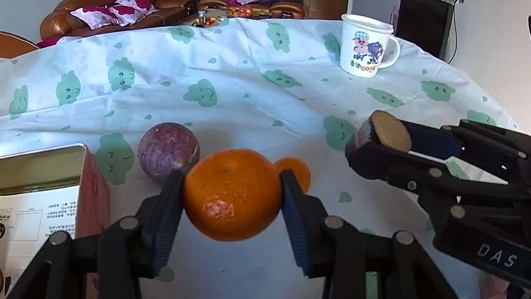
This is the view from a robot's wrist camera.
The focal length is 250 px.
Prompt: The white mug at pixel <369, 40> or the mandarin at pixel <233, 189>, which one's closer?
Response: the mandarin

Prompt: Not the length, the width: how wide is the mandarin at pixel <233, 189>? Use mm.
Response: 43 millimeters

